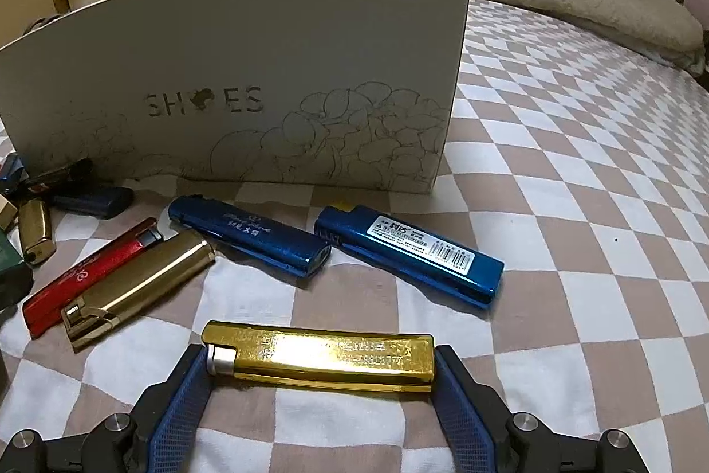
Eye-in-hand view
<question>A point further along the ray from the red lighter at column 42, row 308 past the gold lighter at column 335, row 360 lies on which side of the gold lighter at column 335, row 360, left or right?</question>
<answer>right</answer>
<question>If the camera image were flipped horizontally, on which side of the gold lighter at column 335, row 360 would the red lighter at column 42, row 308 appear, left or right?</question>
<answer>right</answer>
